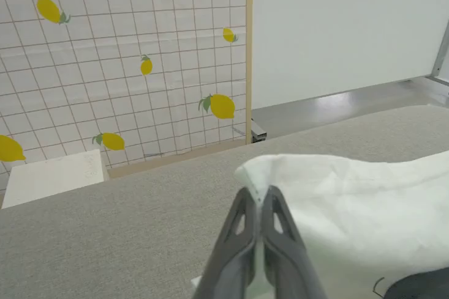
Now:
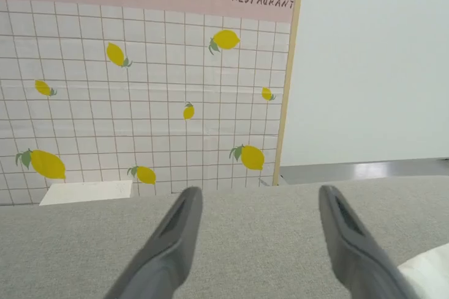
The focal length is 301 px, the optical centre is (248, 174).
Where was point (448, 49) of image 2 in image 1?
out of view
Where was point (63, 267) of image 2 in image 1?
[74, 275]
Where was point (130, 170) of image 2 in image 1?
[94, 139]
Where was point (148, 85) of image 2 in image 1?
[95, 41]
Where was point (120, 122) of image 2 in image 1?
[73, 88]
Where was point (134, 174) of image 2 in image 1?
[100, 142]
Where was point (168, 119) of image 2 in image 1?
[125, 77]
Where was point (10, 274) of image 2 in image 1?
[20, 294]
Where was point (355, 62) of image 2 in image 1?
out of view
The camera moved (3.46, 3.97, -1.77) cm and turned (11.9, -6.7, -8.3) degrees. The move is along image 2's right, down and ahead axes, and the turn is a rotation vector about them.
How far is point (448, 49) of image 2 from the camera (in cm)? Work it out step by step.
In image 1: out of view, so can't triangulate
Depth ≈ 122.0 cm
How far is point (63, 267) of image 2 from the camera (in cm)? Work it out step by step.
In image 1: (74, 275)
Lens distortion: small
Without the rotation = (74, 275) rotated by (-11.9, 6.7, 8.3) degrees = (89, 316)
Parallax in y = 316 − 267 = 49 px
Pixels from centre = 316 − 174 = 142 px
Depth = (focal length × move down − pixels from centre × move ahead) / parallax = (301 × 3.97 − 142 × (-1.77)) / 49 = (1194.97 − (-251.34)) / 49 = 1446.31 / 49 = 29.5 cm
